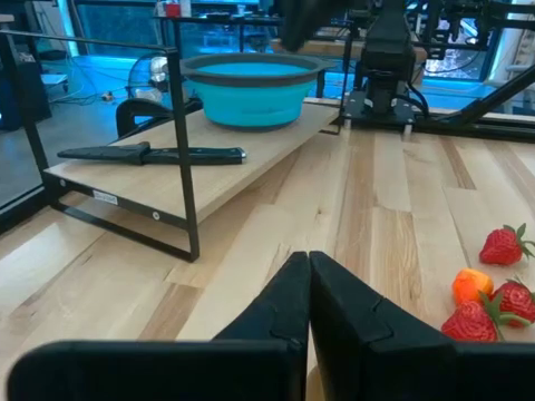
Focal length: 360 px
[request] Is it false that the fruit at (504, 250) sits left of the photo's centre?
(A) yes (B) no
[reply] A
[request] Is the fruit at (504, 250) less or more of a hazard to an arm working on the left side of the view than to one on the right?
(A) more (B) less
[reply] B
